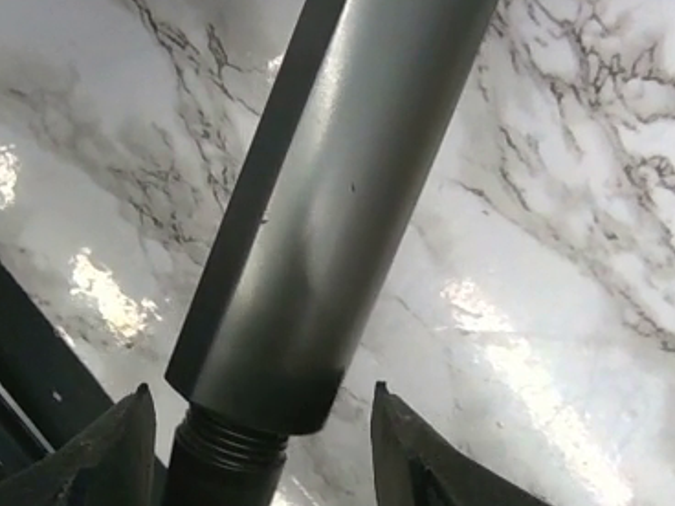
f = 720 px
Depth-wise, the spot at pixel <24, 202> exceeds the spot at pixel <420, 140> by twelve centimetres.
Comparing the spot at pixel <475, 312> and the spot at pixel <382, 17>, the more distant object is the spot at pixel <475, 312>.
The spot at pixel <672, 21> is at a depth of twenty-six centimetres.
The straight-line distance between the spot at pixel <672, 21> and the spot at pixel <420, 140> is eighteen centimetres.
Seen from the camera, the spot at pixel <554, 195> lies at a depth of twenty-six centimetres.
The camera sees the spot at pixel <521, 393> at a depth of twenty-six centimetres.
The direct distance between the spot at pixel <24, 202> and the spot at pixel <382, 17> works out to seventeen centimetres.
